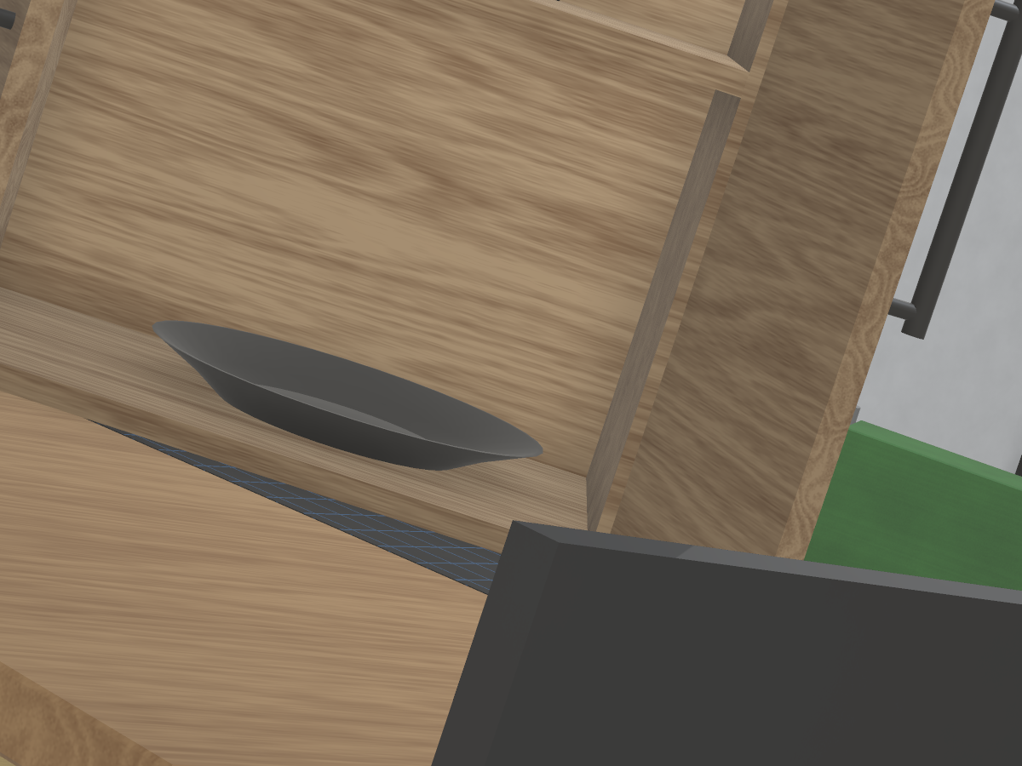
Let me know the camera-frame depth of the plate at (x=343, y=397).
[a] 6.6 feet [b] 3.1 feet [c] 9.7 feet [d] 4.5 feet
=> [a] 6.6 feet
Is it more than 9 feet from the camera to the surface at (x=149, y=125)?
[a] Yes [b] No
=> [b] No
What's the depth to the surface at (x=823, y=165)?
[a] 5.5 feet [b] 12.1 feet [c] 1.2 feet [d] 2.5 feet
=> [a] 5.5 feet
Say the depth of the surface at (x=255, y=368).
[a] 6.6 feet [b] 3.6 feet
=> [a] 6.6 feet
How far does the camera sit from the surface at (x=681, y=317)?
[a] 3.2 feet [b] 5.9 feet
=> [b] 5.9 feet
